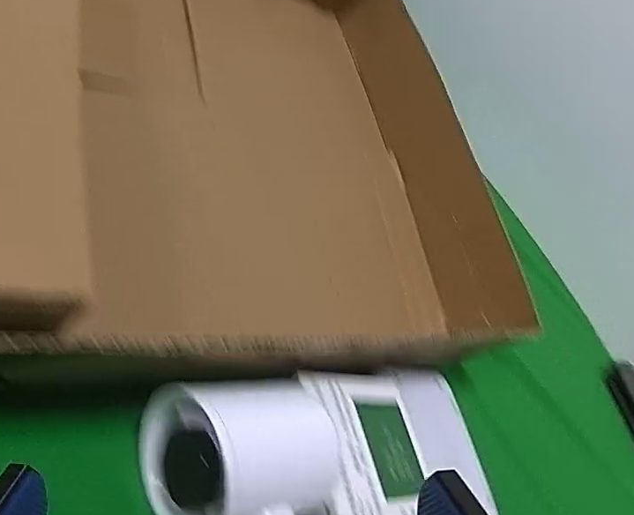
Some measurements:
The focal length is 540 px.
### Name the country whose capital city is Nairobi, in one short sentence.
Nairobi is the capital of Kenya.

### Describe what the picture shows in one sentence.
An open cardboard box sits on a green surface, with a white cylindrical object and a white item with a green panel in front of it.

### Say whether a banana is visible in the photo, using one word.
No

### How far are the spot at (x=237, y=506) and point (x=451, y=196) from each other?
about 295 millimeters

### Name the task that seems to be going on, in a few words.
Packing or unpacking a cardboard box

